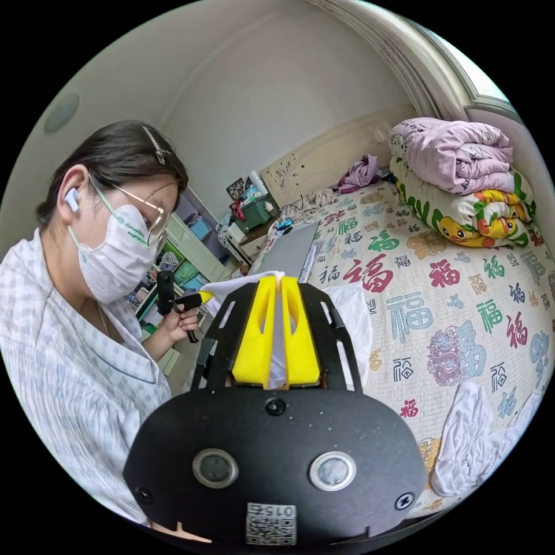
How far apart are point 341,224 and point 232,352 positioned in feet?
4.073

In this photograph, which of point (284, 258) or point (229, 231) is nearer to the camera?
point (284, 258)

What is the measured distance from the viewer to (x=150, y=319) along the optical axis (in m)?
2.147

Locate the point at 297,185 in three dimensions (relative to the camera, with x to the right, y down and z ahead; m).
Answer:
(0.237, -1.195, 1.841)

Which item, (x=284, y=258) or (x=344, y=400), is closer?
(x=344, y=400)

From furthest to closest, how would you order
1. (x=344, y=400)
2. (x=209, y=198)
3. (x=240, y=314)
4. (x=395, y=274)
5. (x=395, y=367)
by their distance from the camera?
1. (x=209, y=198)
2. (x=395, y=274)
3. (x=395, y=367)
4. (x=240, y=314)
5. (x=344, y=400)

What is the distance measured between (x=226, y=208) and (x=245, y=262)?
0.994 metres

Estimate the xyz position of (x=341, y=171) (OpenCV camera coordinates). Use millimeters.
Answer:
(711, -1233, 1525)

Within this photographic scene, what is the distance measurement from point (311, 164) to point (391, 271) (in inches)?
66.16

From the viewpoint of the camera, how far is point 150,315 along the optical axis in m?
2.154

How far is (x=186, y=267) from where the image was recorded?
257.8 centimetres

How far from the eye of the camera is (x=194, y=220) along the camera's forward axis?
9.311ft

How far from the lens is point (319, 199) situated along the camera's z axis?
5.030 ft

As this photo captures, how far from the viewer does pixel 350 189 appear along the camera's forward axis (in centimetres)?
140.2

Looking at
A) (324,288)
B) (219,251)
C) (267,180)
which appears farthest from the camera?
(219,251)

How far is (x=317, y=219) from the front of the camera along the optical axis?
1416 mm

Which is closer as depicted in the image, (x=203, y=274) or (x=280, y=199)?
(x=280, y=199)

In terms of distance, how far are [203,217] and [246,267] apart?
4.739ft

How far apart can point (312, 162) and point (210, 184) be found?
1.687m

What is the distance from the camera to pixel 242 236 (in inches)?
94.62

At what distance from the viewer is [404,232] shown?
2.255 feet

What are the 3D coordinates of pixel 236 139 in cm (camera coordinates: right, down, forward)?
(-56.5, -190.9, 167.1)

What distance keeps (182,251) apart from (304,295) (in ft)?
9.636
